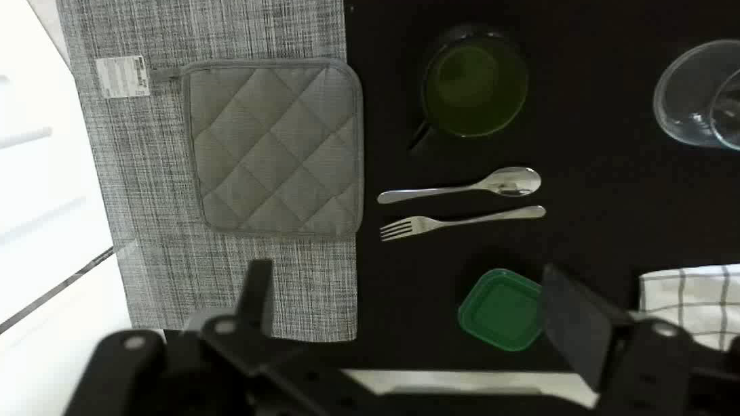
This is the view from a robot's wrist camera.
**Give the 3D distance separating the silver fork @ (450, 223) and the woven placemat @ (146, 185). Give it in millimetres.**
373 mm.

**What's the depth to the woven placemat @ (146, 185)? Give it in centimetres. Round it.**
62 cm.

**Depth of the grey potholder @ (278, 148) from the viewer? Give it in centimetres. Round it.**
58 cm.

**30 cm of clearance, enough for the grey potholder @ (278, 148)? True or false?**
True.

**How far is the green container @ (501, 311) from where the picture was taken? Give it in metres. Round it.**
0.56 m.

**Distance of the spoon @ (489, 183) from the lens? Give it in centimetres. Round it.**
54 cm.

